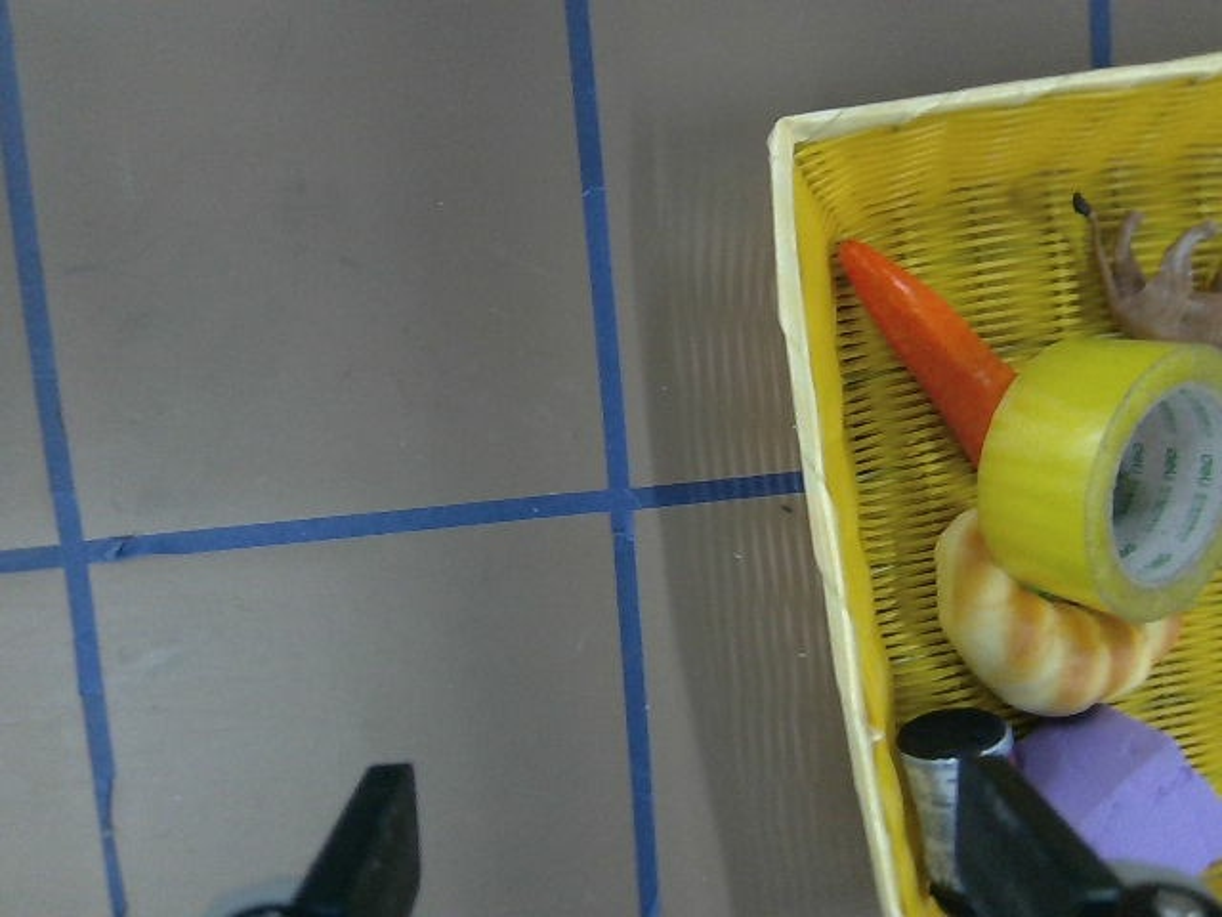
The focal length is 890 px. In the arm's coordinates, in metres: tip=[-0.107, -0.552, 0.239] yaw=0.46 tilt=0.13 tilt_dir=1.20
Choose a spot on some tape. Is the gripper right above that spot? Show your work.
Tape: at (1100, 495)
Where the gripper would land: (593, 572)
Gap right in the image ≈ 0.180 m
Gap up in the image ≈ 0.036 m
Image right, in the arm's axes = (cos(yaw), sin(yaw)) = (cos(0.46), sin(0.46)) = (0.896, 0.444)
Image up, in the arm's axes = (-sin(yaw), cos(yaw)) = (-0.444, 0.896)
Move = gap right × image right + gap up × image up = 0.180 × (0.896, 0.444) + 0.036 × (-0.444, 0.896) = (0.145, 0.112) m
Goal = tip + move = (-0.107, -0.552) + (0.145, 0.112) = (0.038, -0.440) m
Length of the move = √(0.145² + 0.112²) = 0.183 m
Lined up (within 0.02 m)? 0.183 ≥ 0.02, so no
